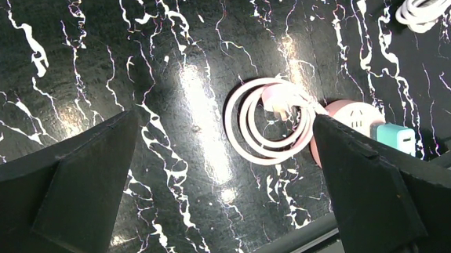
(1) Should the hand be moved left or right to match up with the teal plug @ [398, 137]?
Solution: Right.
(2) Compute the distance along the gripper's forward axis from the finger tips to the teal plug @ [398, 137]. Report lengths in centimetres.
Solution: 9.6 centimetres.
